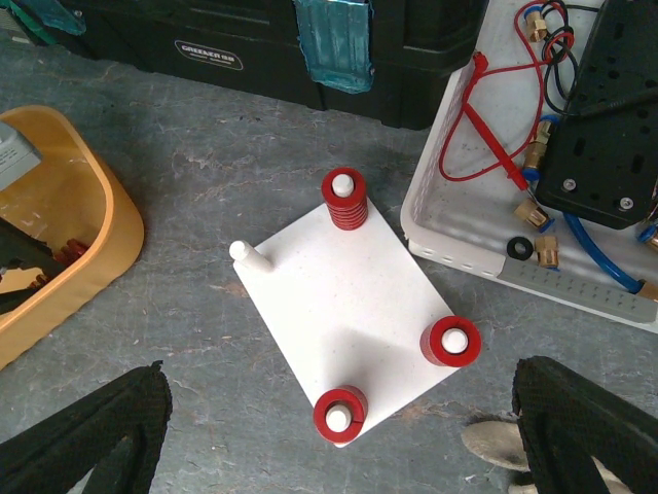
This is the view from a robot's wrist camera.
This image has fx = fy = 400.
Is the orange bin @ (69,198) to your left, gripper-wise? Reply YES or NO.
YES
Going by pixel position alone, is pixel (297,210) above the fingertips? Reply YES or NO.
YES
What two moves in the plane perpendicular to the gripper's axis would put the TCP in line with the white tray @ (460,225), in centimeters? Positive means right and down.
[+10, +6]
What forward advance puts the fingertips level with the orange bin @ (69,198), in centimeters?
27
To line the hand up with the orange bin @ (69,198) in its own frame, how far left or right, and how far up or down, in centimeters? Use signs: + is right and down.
[-24, +5]
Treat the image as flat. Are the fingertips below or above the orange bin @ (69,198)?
below
